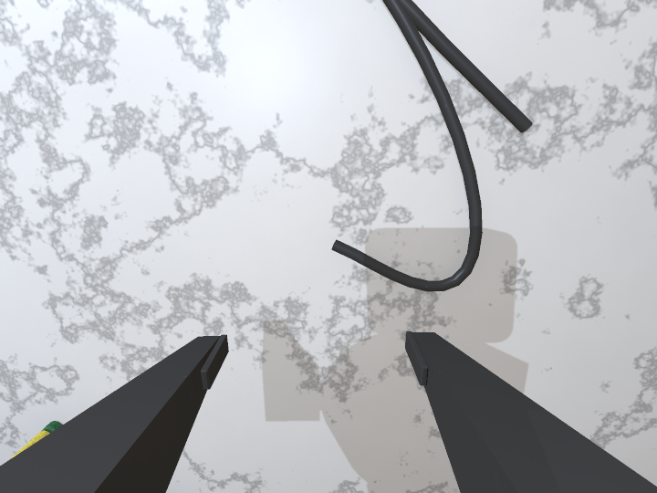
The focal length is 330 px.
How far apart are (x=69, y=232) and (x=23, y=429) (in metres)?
0.13

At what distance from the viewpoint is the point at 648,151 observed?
0.14m

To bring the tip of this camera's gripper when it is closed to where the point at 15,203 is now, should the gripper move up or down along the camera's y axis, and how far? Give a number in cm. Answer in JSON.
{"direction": "up", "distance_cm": 5.4}

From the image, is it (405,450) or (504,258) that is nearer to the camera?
(504,258)

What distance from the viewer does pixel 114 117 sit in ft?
0.48

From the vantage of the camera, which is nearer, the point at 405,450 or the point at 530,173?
the point at 530,173

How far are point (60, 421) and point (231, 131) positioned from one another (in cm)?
19.4

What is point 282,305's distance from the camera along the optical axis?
16.8 cm

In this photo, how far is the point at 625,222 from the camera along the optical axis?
15.3 centimetres

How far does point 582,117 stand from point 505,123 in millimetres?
33

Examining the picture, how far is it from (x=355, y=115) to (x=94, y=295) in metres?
0.16

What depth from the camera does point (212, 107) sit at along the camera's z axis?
0.14 meters

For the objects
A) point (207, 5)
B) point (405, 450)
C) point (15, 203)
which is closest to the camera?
point (207, 5)

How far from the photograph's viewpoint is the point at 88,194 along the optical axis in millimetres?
156

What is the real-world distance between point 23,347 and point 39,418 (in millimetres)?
46

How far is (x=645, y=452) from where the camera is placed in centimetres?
18.4

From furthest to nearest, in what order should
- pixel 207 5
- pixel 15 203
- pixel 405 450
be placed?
pixel 405 450
pixel 15 203
pixel 207 5

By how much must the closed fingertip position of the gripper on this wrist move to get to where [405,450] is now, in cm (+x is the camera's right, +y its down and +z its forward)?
(4.8, 8.4, 7.4)

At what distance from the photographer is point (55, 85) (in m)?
0.14

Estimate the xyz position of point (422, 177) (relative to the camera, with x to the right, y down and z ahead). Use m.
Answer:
(0.043, -0.032, 0.150)

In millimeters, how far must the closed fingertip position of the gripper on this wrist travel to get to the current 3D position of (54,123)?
153

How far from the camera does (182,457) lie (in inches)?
7.62

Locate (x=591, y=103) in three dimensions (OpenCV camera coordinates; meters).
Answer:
(0.113, -0.061, 0.141)

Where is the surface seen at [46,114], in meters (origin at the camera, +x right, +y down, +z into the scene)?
(-0.127, -0.060, 0.148)

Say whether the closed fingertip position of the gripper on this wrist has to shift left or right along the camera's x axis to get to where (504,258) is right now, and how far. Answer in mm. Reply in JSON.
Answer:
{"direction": "right", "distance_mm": 89}

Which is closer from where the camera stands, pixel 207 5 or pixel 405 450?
pixel 207 5

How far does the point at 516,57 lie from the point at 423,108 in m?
0.04
